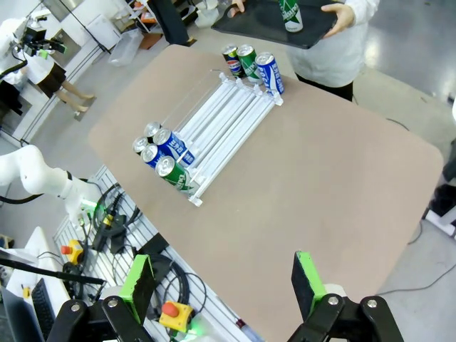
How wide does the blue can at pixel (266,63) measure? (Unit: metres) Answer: about 0.049 m
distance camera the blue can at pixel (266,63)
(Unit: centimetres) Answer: about 62.0 cm
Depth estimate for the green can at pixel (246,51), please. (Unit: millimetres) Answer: about 665 mm
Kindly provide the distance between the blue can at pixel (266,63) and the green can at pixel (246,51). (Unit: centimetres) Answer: about 8.9 cm
